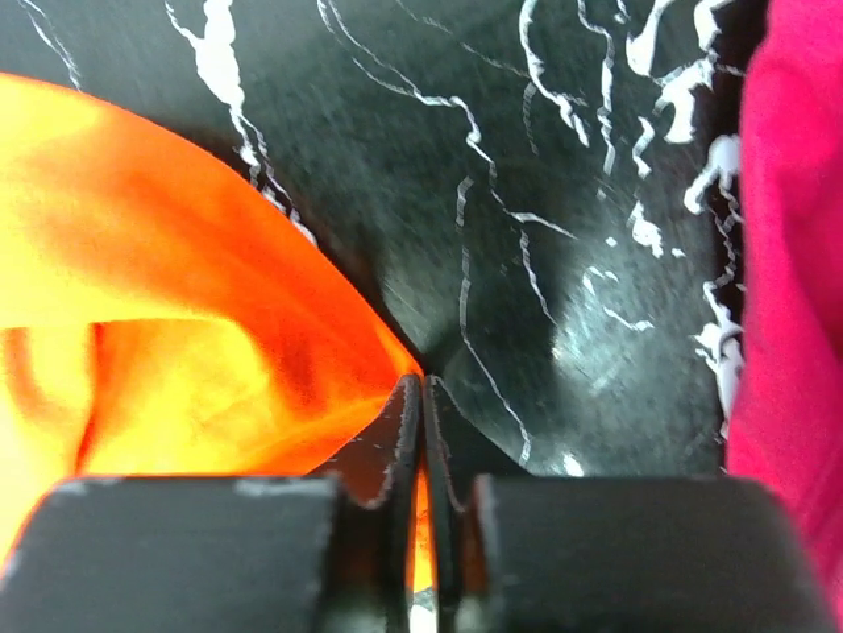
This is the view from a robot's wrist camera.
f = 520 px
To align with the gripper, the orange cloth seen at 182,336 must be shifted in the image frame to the right.
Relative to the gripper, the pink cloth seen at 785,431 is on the right.
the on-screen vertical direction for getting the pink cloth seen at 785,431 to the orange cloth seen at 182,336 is up
